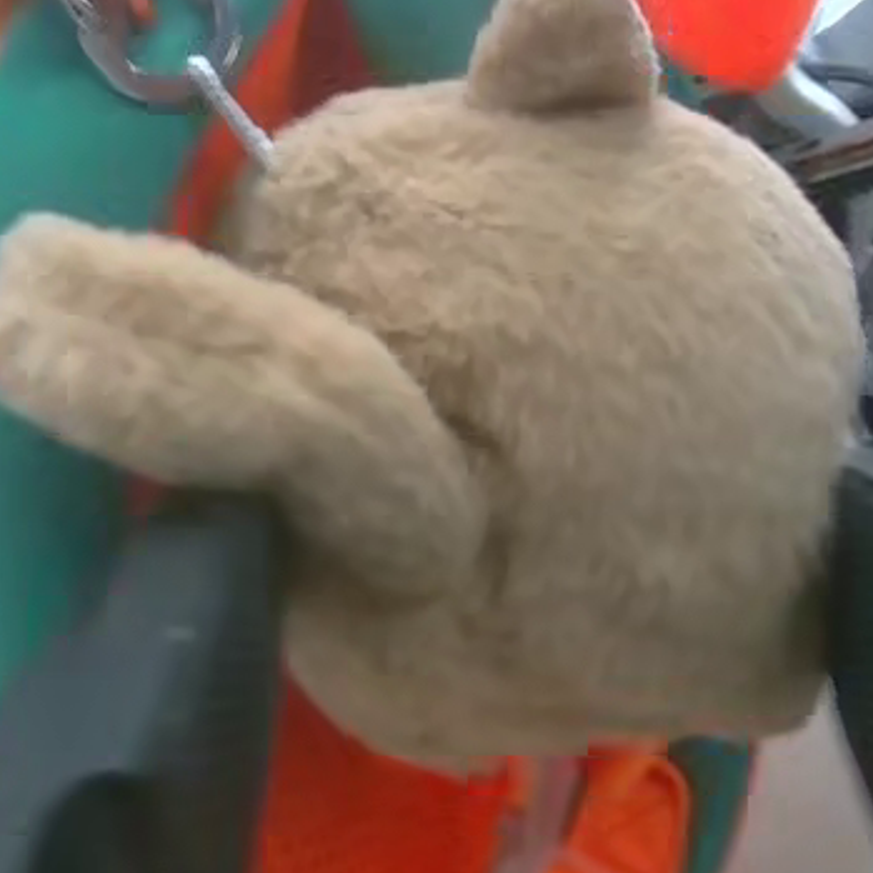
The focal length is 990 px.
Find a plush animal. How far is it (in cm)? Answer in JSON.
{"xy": [551, 423], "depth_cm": 8.3}
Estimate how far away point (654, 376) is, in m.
0.083
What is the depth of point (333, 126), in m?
0.097
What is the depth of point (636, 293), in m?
0.085
